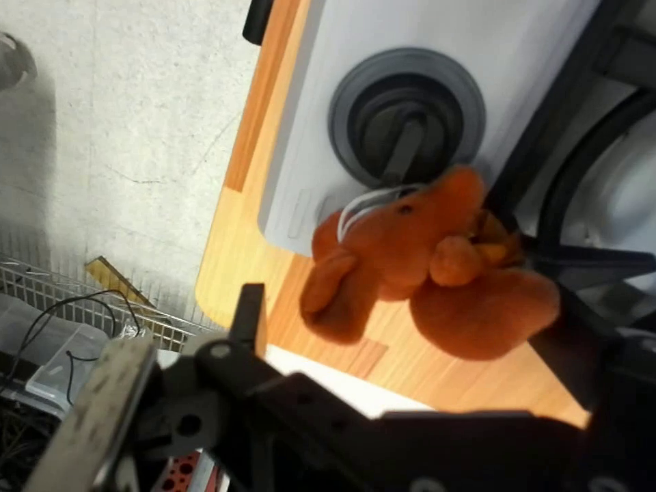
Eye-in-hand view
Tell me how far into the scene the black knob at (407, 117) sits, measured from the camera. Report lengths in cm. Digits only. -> 15.3
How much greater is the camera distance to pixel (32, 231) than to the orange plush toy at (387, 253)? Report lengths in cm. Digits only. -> 94.3
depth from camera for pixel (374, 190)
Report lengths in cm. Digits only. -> 17.0
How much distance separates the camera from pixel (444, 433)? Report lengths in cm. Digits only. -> 8.8
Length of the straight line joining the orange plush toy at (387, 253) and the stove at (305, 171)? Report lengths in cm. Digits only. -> 5.3
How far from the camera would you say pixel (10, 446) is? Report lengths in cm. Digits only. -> 85.4
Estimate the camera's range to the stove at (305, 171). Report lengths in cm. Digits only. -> 17.9
